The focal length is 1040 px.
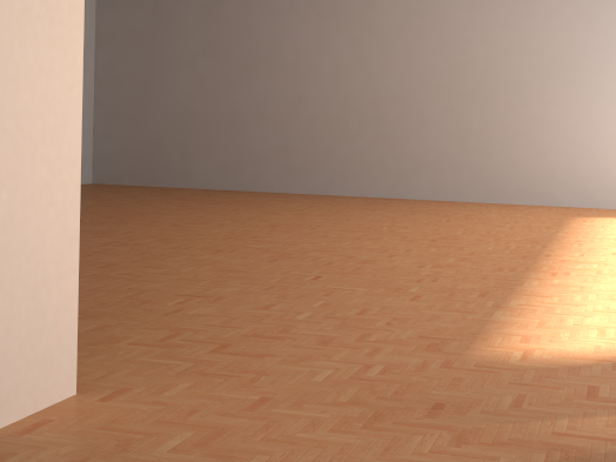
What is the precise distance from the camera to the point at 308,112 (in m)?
18.5

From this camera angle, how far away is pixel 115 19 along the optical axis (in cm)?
1952

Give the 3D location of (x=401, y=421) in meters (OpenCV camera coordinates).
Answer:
(0.37, 0.74, 4.12)

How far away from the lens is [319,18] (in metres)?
18.3

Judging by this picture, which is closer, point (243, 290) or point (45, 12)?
point (45, 12)

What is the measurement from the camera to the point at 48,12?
3.98 meters

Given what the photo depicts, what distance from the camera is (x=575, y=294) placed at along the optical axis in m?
7.60

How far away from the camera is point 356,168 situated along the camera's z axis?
18.4 m

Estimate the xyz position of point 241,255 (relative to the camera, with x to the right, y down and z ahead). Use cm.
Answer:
(-59, 22, 931)

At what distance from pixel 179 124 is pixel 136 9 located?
230 cm

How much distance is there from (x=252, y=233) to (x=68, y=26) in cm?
726

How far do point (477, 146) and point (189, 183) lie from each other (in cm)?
537

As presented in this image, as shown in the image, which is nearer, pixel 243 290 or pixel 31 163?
pixel 31 163

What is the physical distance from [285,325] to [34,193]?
2382 mm

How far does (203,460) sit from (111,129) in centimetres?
1672

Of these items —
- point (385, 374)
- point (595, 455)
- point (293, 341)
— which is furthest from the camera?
point (293, 341)

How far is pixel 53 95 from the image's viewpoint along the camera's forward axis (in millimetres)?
4058

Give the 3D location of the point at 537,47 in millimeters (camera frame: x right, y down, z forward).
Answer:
(3841, -3065, 17267)

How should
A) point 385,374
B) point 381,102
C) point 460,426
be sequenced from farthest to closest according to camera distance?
point 381,102
point 385,374
point 460,426

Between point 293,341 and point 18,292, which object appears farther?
point 293,341

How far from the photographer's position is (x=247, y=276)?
7.99 metres

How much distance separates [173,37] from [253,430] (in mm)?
16028

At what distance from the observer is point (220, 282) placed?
7644mm
